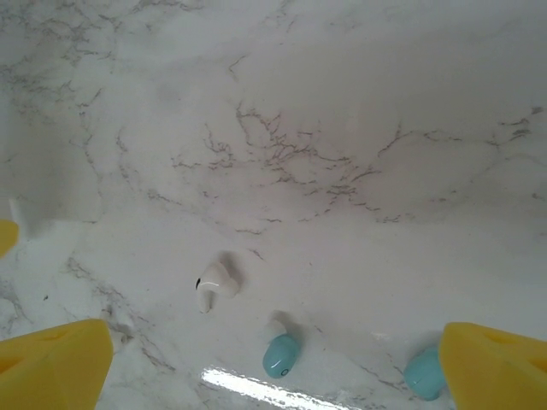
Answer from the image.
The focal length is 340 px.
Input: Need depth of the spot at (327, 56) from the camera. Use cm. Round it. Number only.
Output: 18
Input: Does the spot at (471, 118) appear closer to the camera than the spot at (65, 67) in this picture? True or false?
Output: True.
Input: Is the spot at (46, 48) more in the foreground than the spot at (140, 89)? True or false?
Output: False.
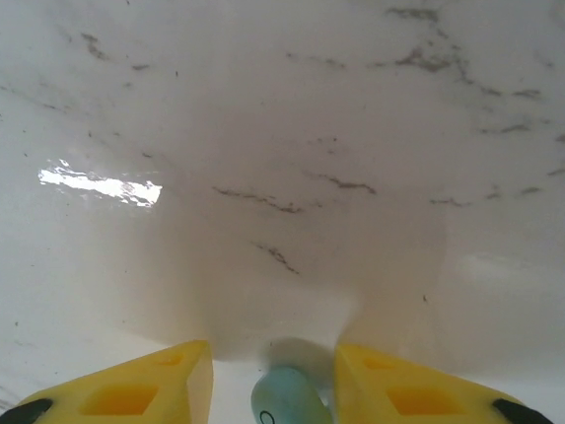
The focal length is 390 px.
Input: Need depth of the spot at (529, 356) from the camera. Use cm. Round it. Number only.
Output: 9
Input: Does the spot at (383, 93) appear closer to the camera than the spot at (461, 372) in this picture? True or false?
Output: True.
